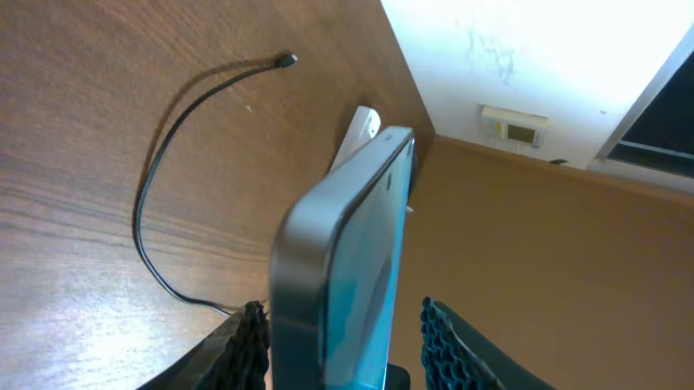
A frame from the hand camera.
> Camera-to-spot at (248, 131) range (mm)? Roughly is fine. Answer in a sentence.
The distance from the camera to the spot at (248, 131) is 389 mm.
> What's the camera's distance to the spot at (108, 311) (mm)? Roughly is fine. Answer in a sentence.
The camera sees the spot at (108, 311) at a depth of 315 mm.
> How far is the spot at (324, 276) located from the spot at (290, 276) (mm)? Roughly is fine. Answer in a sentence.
In the real scene, the spot at (324, 276) and the spot at (290, 276) are separated by 7 mm, point to point.
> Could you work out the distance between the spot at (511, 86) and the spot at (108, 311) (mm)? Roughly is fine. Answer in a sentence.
A straight line from the spot at (511, 86) to the spot at (108, 311) would be 637 mm long.
